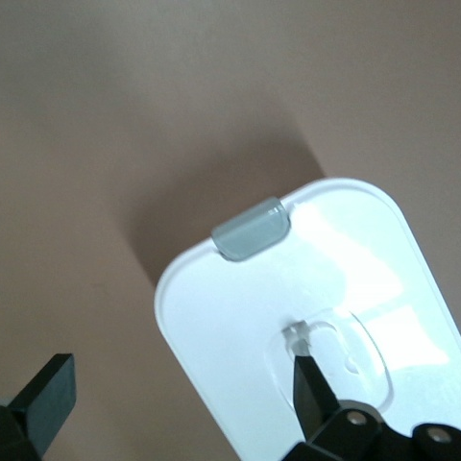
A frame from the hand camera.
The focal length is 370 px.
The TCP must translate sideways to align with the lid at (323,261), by 110mm right.
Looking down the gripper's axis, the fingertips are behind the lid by 159mm.
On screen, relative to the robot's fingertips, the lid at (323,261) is higher.
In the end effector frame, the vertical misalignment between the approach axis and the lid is 25mm up.
